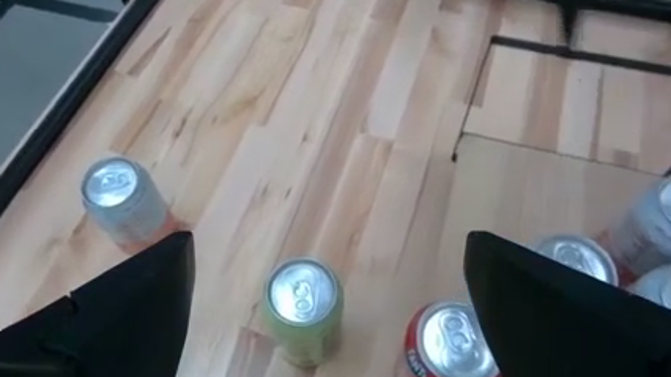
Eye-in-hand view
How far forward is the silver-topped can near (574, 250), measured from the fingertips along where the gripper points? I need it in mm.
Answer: 211 mm
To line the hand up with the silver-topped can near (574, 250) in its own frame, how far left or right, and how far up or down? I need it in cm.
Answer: Right: 18.8 cm, down: 11.7 cm
